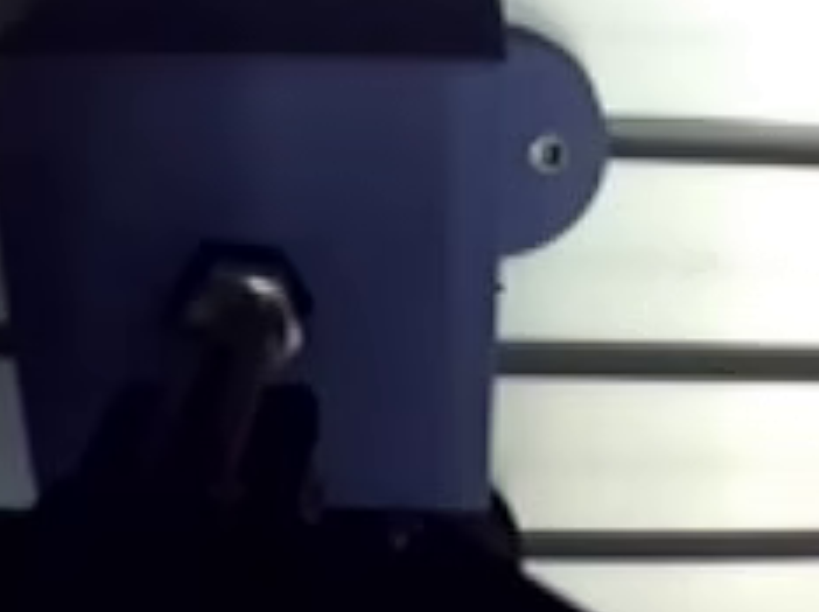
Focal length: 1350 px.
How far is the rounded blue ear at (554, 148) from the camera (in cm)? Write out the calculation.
Real size ≈ 3.7 cm
Opposite edges: (554, 47), (554, 236)
Size in the image = 236 − 47 = 189 px
Distance = focal length × real size / size in the image = 1350 × 3.7 / 189 = 26.4 cm
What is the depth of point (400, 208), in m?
0.19
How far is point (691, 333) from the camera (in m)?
0.28
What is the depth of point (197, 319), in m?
0.18
